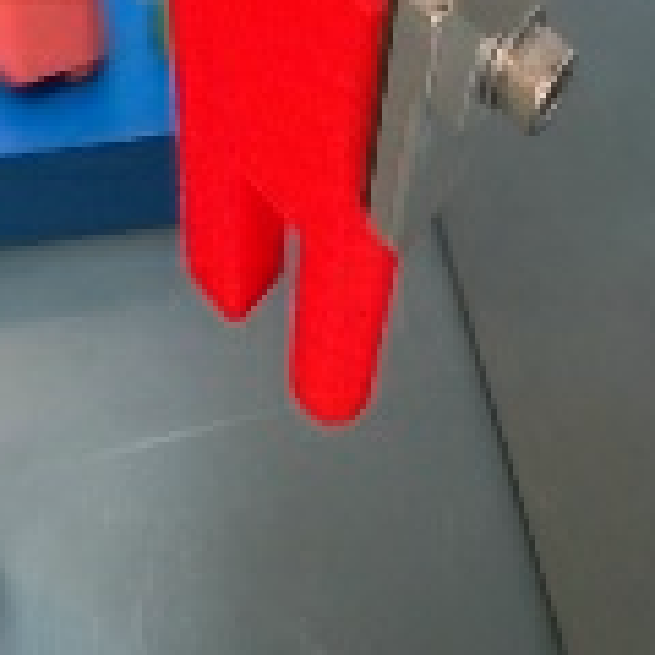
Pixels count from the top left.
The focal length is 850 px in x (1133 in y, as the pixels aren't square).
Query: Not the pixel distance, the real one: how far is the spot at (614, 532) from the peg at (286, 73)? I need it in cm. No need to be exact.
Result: That's roughly 24 centimeters.
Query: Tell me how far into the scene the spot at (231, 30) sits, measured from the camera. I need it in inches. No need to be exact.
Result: 6 inches from the camera.
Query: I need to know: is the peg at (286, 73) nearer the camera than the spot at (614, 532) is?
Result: Yes
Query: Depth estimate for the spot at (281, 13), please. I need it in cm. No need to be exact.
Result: Somewhere near 13 centimeters.
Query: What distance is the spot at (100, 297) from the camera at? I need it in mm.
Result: Its depth is about 375 millimeters.
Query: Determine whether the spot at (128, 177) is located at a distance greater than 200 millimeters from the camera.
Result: Yes
